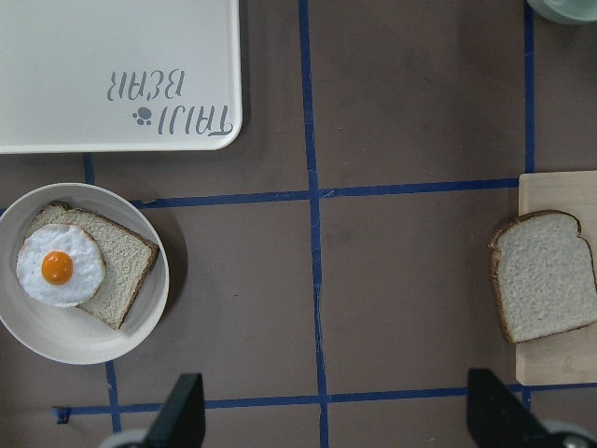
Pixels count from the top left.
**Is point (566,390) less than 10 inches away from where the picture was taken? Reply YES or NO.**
NO

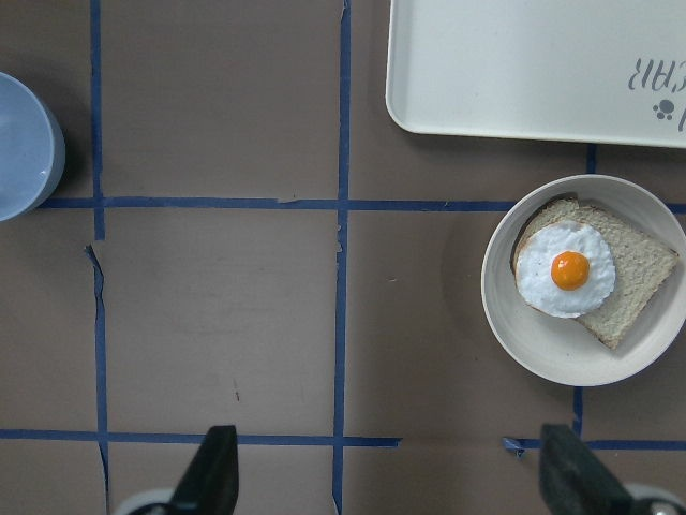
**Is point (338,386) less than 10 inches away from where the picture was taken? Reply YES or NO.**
NO

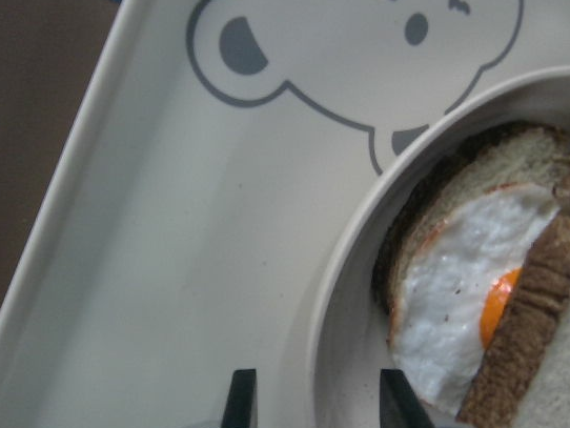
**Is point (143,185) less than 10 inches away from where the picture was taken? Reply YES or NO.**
YES

